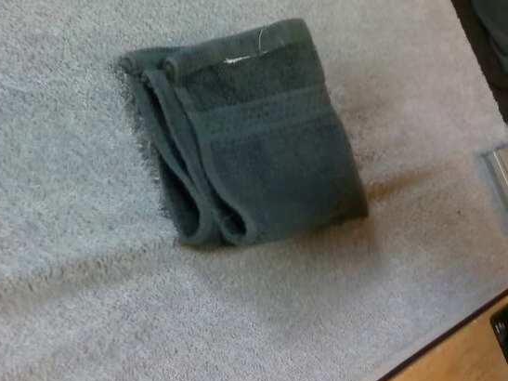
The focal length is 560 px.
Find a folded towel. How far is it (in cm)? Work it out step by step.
Position in the image: (258, 140)
Edge pixels: (213, 39), (279, 238)
Apparent size = √((279 - 213)² + (238 - 39)²) = 210 px
Physical size ≈ 14.5 cm
Depth = focal length × physical size / apparent size = 560 × 14.5 / 210 = 38.7 cm
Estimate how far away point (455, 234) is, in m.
0.50
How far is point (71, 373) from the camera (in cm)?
29.0
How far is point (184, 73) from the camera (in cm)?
36.9
